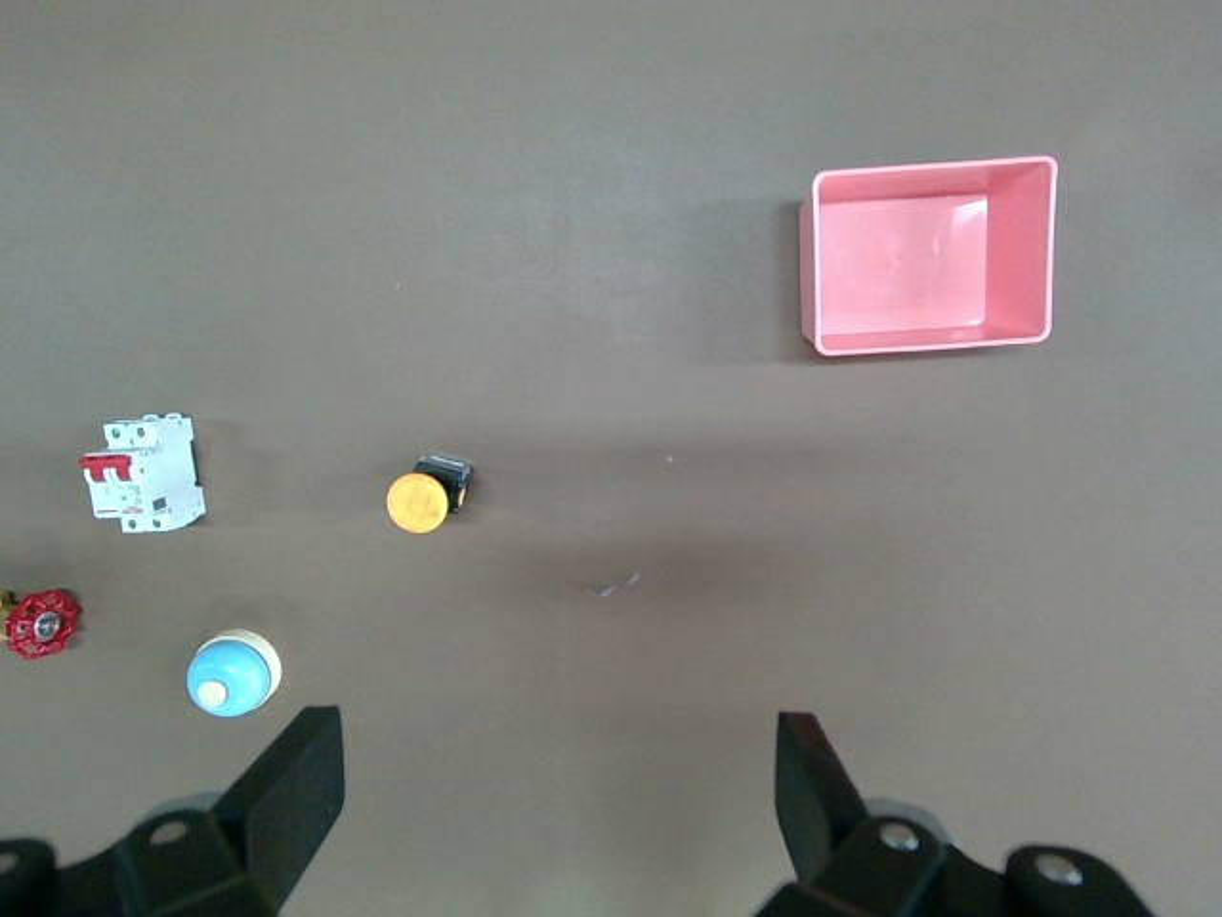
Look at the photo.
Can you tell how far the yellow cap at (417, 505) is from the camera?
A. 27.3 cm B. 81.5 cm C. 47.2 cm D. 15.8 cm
C. 47.2 cm
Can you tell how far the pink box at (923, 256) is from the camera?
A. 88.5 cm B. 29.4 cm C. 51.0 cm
C. 51.0 cm
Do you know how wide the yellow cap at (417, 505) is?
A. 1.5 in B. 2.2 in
A. 1.5 in
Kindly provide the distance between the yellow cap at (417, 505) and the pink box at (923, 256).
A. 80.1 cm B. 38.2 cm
B. 38.2 cm
